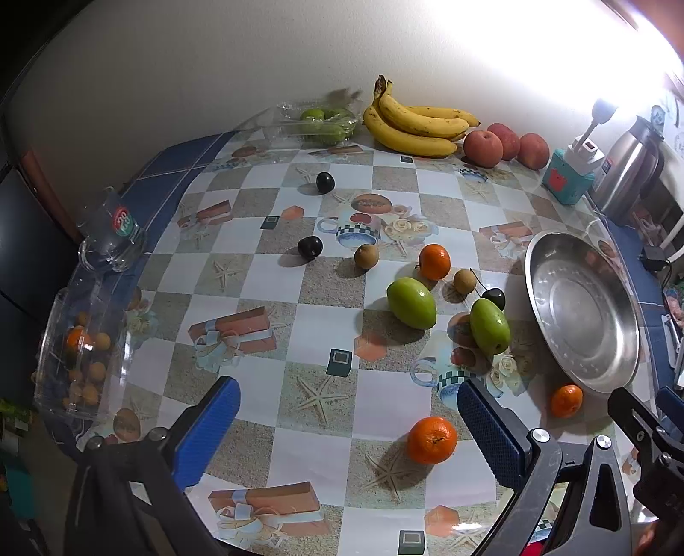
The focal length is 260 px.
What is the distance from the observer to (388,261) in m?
0.285

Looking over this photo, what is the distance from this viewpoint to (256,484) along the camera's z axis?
17.7 centimetres

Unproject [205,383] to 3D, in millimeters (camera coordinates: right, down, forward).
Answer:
(-139, 81, 223)

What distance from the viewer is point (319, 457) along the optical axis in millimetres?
192

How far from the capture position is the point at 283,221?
32.1 centimetres

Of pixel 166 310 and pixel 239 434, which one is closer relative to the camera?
pixel 239 434

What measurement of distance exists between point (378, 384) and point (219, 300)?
19.0cm

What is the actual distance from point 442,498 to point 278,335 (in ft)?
0.705

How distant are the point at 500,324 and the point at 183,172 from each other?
1.945ft

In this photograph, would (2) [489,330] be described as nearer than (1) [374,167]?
Yes

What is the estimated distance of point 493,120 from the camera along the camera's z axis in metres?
0.396

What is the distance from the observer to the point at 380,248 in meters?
0.294

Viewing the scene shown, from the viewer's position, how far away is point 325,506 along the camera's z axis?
0.169 m

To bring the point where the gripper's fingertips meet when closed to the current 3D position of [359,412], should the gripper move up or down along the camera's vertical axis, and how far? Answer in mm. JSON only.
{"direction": "down", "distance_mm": 60}

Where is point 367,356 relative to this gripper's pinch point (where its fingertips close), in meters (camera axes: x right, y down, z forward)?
(0.019, 0.015, 0.103)

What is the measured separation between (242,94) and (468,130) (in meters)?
0.494

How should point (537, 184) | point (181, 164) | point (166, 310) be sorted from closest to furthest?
1. point (166, 310)
2. point (537, 184)
3. point (181, 164)

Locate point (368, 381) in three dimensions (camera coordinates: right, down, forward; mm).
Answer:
(19, 70, 223)

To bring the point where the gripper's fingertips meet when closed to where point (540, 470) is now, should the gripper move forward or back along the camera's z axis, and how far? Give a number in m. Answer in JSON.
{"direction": "back", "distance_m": 0.084}

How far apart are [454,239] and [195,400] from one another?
34.2 centimetres

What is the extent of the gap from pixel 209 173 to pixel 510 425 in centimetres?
51.6

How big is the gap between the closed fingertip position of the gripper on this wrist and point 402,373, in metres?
0.110

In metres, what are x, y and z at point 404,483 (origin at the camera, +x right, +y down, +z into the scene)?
(0.048, 0.151, 0.177)

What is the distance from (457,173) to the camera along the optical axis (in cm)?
36.4

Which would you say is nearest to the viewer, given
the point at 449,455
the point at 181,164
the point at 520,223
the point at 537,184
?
the point at 449,455

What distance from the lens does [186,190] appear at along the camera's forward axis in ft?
1.252

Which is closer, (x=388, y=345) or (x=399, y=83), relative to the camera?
(x=388, y=345)
